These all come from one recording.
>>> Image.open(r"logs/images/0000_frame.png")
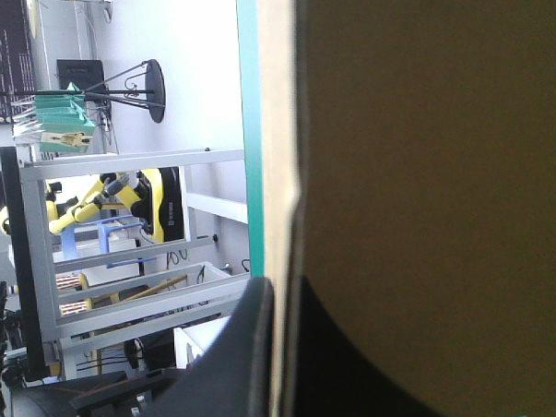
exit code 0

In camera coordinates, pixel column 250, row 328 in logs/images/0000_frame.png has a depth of 0.3 feet.
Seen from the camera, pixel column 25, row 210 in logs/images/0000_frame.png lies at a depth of 4.7 feet.
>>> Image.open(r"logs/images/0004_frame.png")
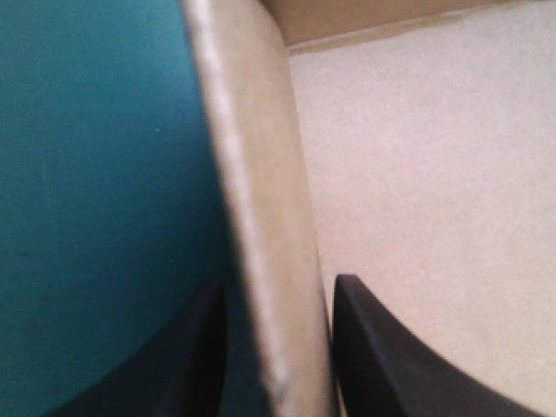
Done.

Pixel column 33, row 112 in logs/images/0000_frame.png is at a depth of 10.5 feet.
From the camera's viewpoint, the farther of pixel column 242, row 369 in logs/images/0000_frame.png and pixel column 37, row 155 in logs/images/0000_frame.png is pixel column 37, row 155 in logs/images/0000_frame.png.
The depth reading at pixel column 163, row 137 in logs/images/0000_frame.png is 11.0 feet.
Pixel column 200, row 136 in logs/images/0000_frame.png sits 8.8 feet from the camera.
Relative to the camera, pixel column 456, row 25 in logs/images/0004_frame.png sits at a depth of 0.5 feet.
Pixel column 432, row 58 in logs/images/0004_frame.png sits 0.5 feet from the camera.
